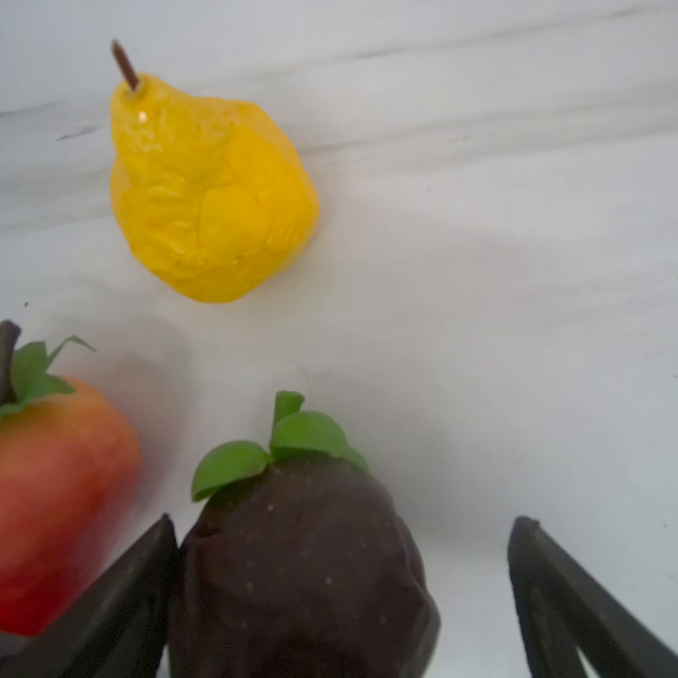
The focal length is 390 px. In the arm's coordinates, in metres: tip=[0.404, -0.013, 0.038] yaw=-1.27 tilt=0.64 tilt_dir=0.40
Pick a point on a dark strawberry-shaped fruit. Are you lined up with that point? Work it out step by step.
Dark strawberry-shaped fruit: at (306, 572)
Spot straight below the gripper: (346, 541)
Error right in the picture ≈ -0.005 m
Error up in the picture ≈ 0.003 m
Picture right, in the arm's axes = (cos(yaw), sin(yaw)) = (cos(-1.27), sin(-1.27)) = (0.296, -0.955)
Picture up, in the arm's axes = (-sin(yaw), cos(yaw)) = (0.955, 0.296)
Move = error right · picture right + error up · picture up = -0.005 · (0.296, -0.955) + 0.003 · (0.955, 0.296) = (0.001, 0.006) m
Target = tip + move = (0.404, -0.013) + (0.001, 0.006) = (0.405, -0.007) m
Distance to move = √(0.001² + 0.006²) = 0.006 m
Lined up (within 0.02 m)? 0.006 < 0.02, so yes
